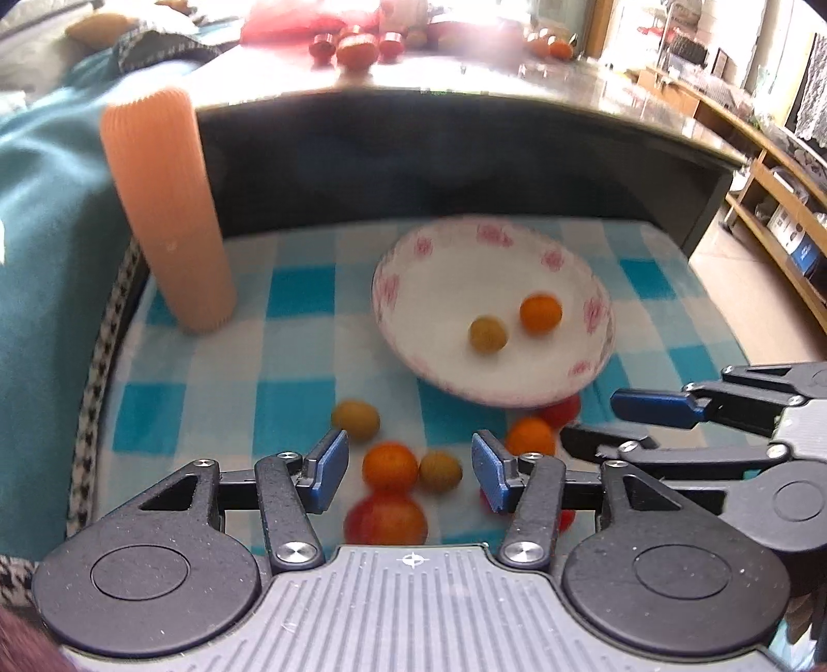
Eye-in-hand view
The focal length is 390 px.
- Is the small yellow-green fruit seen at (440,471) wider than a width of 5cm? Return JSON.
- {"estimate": false}
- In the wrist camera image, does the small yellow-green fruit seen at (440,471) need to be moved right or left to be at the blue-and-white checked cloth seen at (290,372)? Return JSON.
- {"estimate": "left"}
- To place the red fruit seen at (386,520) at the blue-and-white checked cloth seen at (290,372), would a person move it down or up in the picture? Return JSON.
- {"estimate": "up"}
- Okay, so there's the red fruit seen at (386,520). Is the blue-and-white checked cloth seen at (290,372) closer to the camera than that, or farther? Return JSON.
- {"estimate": "farther"}
